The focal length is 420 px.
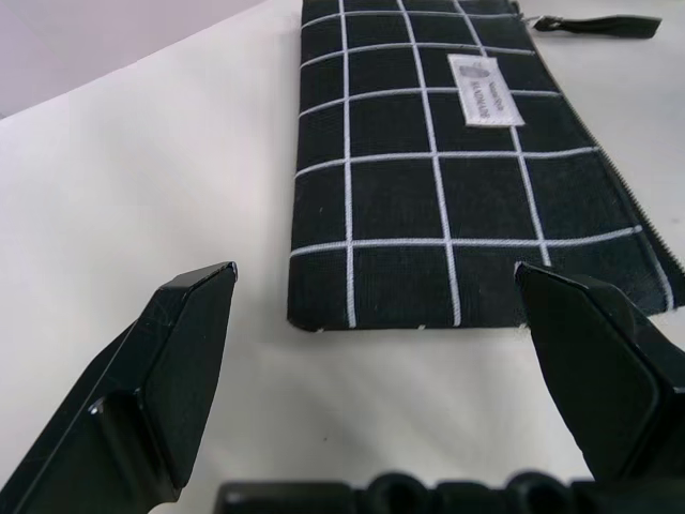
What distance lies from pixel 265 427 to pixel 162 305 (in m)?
0.065

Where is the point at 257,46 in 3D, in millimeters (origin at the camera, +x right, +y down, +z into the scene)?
(-51, -126, 249)

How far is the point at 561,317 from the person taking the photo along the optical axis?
0.275 ft

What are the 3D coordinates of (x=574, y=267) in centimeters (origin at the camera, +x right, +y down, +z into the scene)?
(7.5, 0.3, 13.6)

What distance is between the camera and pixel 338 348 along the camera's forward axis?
5.31 inches

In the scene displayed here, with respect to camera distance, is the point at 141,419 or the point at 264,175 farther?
the point at 264,175

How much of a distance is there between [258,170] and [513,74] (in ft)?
0.410

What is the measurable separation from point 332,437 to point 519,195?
0.341ft

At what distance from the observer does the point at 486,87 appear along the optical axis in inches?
7.28

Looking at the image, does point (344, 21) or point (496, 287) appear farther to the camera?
point (344, 21)

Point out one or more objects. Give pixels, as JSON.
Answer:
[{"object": "pull cord", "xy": [595, 25]}]

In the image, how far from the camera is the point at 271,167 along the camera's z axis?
18.9 cm

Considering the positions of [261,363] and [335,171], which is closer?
[261,363]

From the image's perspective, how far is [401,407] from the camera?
0.408 feet

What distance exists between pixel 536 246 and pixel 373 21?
0.154m

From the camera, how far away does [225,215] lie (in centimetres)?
17.4

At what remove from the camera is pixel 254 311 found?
0.145 metres

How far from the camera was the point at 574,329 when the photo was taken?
0.079 metres
